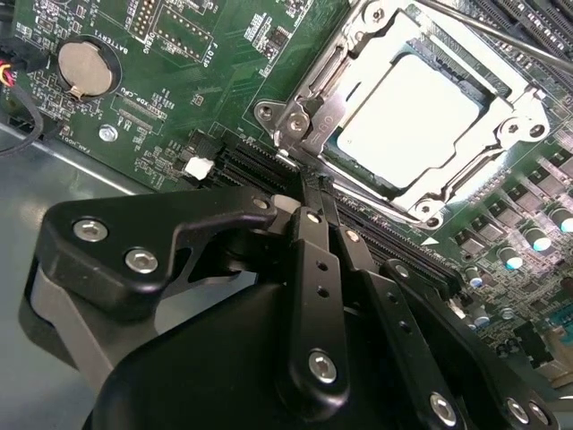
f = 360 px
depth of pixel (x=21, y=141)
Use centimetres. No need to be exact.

13 centimetres

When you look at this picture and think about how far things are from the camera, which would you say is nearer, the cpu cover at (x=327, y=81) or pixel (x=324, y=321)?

pixel (x=324, y=321)

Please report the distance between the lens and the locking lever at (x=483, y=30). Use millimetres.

121 millimetres

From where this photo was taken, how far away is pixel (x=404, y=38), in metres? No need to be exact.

0.12 metres

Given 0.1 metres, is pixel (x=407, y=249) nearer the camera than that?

no

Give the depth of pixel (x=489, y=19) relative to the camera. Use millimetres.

120 millimetres

